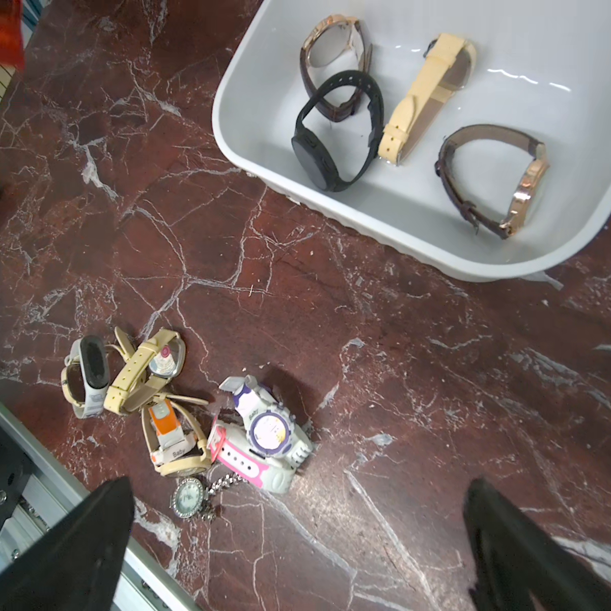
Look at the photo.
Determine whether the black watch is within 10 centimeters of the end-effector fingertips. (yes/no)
No.
